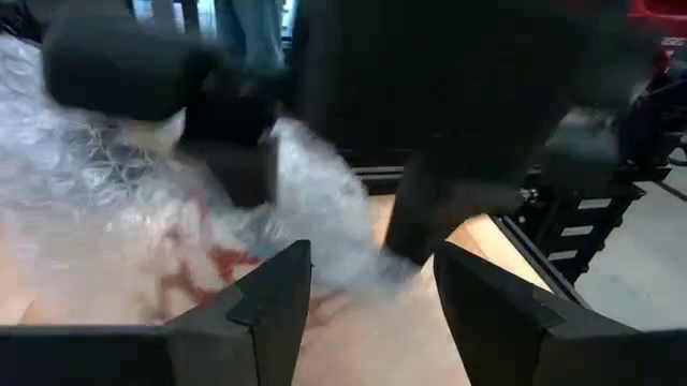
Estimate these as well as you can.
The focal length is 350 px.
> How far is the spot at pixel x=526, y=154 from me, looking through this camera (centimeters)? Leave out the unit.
7.7
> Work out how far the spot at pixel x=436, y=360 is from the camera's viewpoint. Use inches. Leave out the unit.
8.9
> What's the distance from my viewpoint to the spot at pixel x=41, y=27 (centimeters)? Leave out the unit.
21.0
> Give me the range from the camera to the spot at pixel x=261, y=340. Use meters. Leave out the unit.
0.061
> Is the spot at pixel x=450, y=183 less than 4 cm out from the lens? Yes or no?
No.
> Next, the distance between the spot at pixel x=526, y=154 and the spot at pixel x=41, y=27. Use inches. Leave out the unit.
11.0
